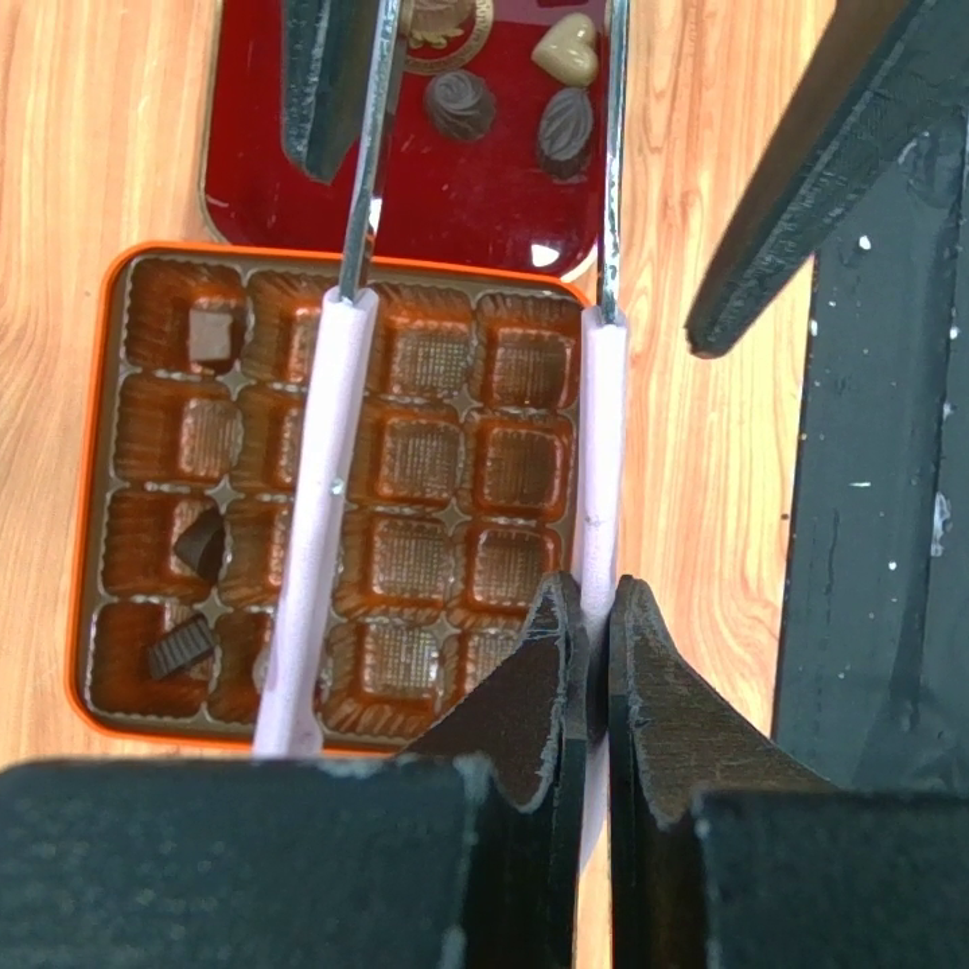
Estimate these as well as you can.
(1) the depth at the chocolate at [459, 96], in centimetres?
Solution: 36.5 cm.
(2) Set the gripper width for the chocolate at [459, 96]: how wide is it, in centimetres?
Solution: 2.7 cm.
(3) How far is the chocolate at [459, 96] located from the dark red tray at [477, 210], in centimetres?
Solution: 4.6 cm.
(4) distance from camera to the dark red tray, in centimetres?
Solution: 37.7 cm.
